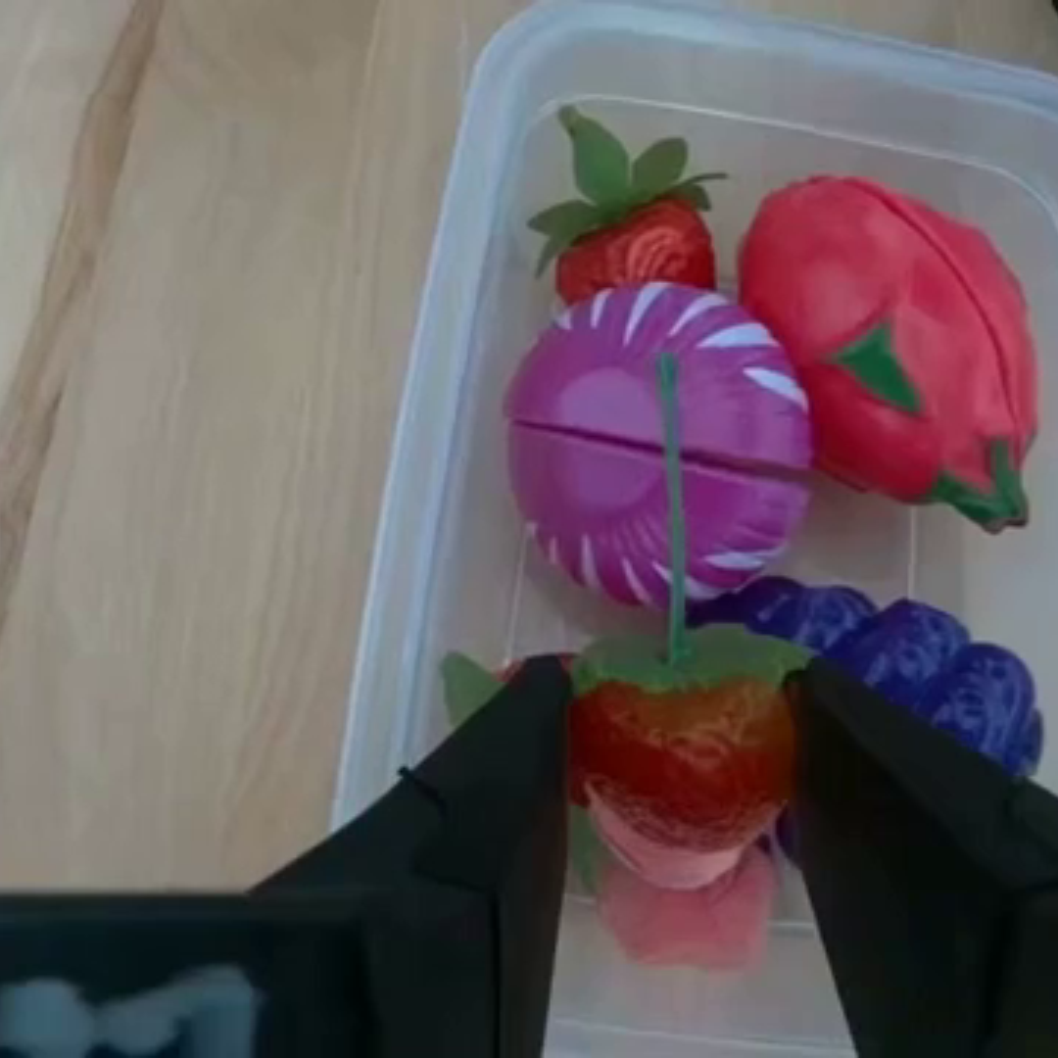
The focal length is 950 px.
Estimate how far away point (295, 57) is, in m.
0.212
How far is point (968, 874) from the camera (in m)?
0.062
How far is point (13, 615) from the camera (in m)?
0.175
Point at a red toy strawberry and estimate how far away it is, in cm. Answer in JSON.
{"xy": [627, 236], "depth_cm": 17.3}
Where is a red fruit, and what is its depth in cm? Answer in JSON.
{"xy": [680, 753], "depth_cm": 9.6}
